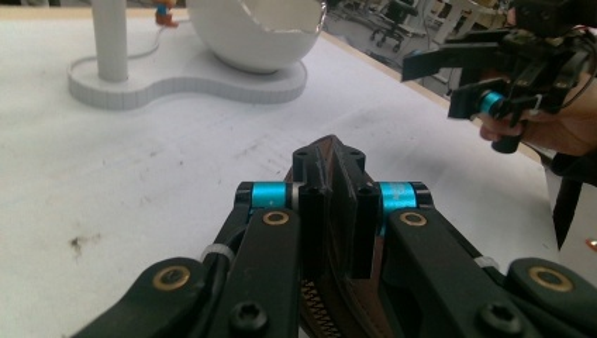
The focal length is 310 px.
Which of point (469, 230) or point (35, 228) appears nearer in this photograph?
point (35, 228)

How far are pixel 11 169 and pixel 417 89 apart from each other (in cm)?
51.7

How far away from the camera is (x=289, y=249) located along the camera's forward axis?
0.061 m

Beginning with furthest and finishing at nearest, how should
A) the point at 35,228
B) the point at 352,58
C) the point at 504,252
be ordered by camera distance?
the point at 352,58, the point at 504,252, the point at 35,228

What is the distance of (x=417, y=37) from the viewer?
3721 millimetres

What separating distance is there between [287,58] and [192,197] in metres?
0.178

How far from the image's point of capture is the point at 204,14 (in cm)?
27.1

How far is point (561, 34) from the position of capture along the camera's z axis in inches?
9.24

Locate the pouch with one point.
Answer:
[331, 151]

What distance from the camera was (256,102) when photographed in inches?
11.84

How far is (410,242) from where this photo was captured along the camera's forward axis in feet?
0.208

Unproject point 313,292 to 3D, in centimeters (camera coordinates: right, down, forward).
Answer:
(0.4, 3.7, 9.1)

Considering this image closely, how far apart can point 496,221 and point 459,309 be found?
0.946 feet

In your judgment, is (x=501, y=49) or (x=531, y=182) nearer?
(x=501, y=49)

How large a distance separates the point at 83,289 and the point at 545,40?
13.74 inches

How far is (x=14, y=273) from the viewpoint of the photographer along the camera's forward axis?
0.131 meters

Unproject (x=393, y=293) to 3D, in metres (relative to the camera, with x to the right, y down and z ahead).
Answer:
(0.023, 0.030, 0.073)

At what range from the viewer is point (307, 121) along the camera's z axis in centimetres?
31.0
